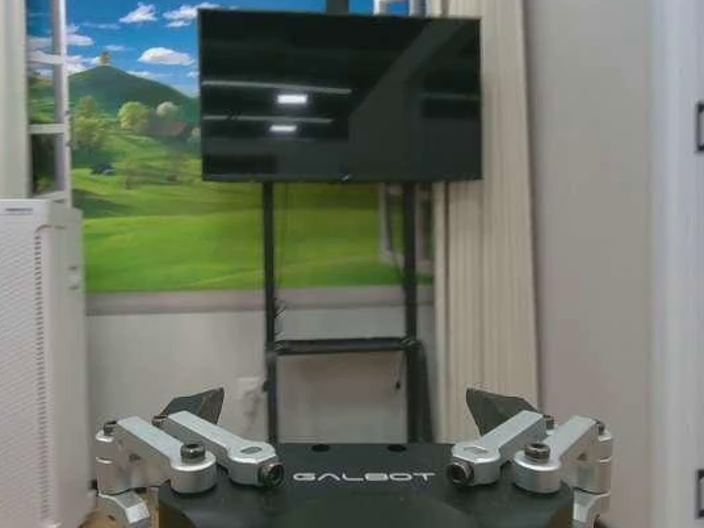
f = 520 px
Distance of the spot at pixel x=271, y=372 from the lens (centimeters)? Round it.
171 centimeters
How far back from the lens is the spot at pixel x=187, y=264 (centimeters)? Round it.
194 centimeters
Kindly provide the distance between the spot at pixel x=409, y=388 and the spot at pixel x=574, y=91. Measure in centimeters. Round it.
116 centimeters
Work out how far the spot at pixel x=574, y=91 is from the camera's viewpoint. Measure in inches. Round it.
68 inches
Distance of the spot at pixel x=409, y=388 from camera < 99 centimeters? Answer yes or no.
no
